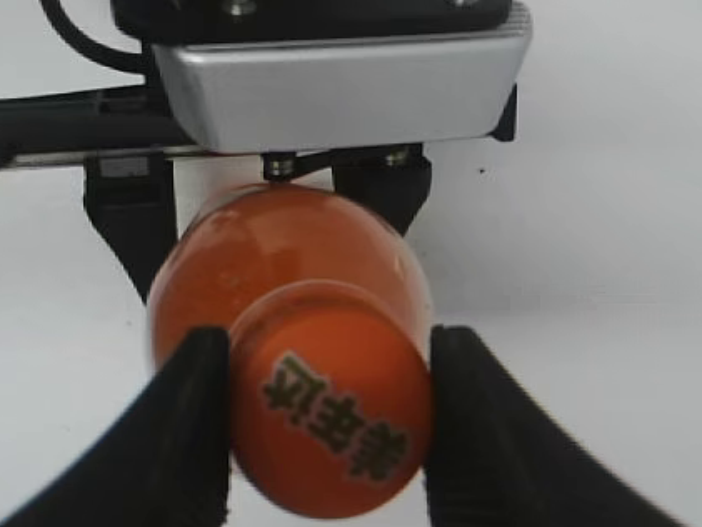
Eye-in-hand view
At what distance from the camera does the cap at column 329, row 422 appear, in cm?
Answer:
Approx. 10.9 cm
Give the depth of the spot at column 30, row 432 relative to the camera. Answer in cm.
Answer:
Approx. 33.4 cm
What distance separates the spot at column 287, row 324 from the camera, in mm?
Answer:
Approx. 111 mm
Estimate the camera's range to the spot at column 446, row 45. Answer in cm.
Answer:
Approx. 15.7 cm
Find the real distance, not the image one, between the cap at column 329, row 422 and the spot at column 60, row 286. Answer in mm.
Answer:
Approx. 250 mm
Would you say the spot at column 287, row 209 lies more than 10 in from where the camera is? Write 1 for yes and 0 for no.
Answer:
0
